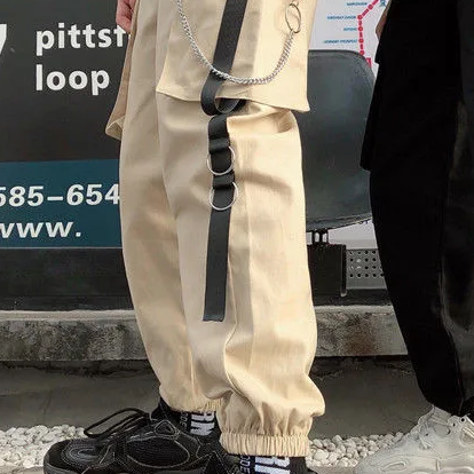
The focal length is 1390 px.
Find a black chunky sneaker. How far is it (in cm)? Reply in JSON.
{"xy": [129, 459], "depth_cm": 165.8}
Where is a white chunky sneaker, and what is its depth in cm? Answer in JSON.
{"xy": [443, 460], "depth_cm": 166.4}
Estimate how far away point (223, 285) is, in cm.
132.5
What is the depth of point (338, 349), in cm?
213.4
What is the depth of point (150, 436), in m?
1.67
